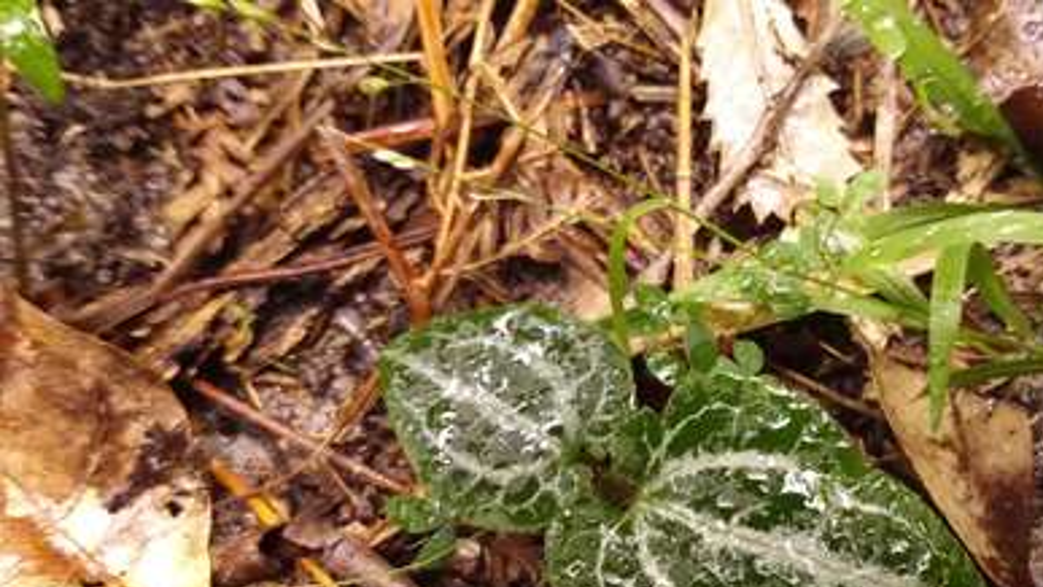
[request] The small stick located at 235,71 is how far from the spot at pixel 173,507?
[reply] 7.0 centimeters.
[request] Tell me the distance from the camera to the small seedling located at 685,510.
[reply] 23.1 centimeters.
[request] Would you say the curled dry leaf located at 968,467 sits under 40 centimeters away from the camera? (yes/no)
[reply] Yes.
